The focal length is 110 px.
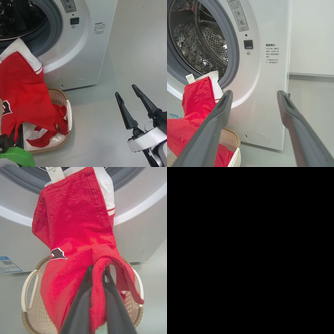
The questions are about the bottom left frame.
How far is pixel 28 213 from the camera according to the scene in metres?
0.272

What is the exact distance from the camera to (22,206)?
0.261 meters

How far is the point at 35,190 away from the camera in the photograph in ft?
0.780

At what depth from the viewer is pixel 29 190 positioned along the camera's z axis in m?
0.240
